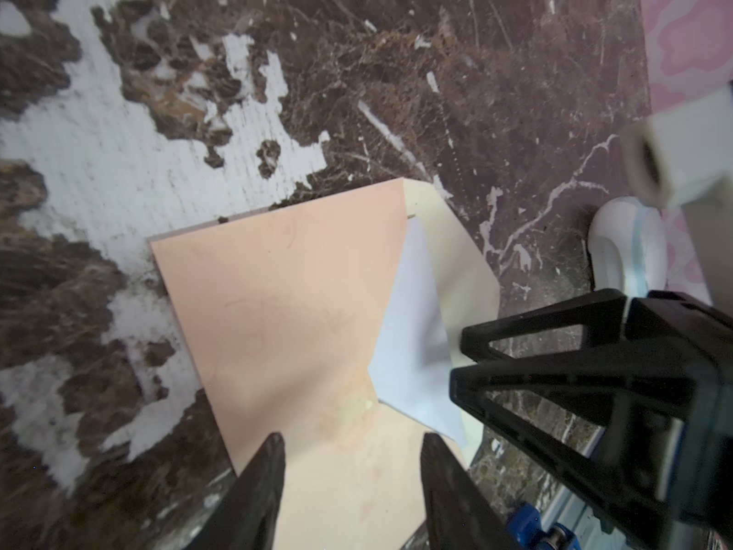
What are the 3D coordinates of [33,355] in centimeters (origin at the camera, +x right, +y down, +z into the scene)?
(-8.9, 2.0, 7.8)

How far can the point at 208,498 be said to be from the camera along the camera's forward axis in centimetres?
10.3

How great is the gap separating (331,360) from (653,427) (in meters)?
0.114

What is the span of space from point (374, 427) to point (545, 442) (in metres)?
0.070

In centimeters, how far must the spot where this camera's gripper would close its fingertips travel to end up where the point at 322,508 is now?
5.4

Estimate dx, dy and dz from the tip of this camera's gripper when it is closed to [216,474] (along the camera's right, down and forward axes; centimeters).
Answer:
(-4.7, 1.4, 1.0)

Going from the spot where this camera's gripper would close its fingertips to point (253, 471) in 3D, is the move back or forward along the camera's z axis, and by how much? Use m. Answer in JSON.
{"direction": "back", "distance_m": 0.019}

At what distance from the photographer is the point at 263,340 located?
114mm

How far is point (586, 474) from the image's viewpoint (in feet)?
0.388

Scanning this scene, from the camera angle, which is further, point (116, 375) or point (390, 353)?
point (390, 353)

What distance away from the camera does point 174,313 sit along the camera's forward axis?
0.098 meters

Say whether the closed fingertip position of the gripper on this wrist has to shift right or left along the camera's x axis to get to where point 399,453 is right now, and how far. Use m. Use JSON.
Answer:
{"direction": "right", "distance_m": 0.021}

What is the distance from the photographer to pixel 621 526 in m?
0.111

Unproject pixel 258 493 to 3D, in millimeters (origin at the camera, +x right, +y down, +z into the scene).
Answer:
(-25, 46, 68)

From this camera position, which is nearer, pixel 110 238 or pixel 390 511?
pixel 110 238

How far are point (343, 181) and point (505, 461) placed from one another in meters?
0.203

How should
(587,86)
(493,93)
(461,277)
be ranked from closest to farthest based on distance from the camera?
(461,277) → (493,93) → (587,86)

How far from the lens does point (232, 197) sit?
0.359 feet

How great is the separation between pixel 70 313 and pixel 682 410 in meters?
0.181

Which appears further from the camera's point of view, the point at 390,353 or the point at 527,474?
the point at 527,474

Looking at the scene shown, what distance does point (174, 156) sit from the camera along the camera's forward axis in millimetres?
99

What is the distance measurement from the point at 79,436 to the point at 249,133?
104mm

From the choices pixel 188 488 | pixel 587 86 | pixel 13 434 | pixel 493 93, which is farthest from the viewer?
pixel 587 86

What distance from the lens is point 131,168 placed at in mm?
92

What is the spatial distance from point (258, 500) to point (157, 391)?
5.2 cm

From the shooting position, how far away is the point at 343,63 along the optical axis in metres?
0.140

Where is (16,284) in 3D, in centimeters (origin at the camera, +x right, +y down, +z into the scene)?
(-9.2, 0.2, 7.6)
